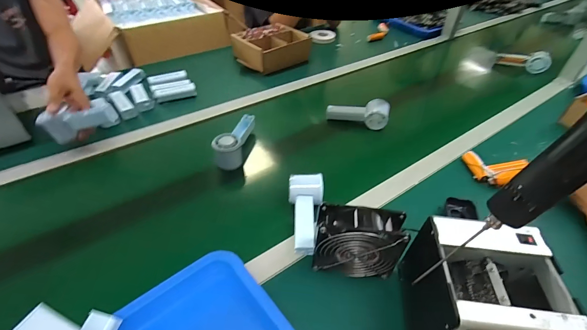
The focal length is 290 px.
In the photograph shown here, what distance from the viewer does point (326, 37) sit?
3.798ft

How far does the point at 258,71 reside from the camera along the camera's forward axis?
3.056 feet

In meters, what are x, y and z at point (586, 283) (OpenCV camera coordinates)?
(0.472, 0.191, 0.475)

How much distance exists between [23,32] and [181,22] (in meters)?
0.486

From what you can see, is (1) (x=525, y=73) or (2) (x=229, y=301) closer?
(2) (x=229, y=301)

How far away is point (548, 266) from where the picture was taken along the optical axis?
0.320m

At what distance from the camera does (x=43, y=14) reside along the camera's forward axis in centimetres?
80.3

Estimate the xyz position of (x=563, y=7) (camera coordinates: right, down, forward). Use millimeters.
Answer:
(1271, -738, 1386)

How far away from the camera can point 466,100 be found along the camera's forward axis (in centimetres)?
120.6

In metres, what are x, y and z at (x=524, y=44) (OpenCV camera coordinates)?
(1.211, -0.633, 1.547)

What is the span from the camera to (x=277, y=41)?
996 mm

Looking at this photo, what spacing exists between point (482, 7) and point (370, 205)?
1656 millimetres

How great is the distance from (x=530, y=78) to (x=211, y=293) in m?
1.194

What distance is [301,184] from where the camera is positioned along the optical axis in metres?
0.523

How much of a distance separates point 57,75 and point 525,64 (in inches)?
53.76

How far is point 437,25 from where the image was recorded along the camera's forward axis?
118.3cm

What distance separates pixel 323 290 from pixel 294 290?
46mm

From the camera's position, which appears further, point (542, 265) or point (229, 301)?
point (229, 301)

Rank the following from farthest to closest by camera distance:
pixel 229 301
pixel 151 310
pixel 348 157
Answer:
pixel 348 157
pixel 229 301
pixel 151 310

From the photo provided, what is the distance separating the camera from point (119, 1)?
1.179 meters

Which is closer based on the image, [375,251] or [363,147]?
[375,251]

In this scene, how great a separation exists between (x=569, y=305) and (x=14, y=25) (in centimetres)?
143.4

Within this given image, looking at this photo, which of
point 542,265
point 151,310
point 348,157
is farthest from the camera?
point 348,157
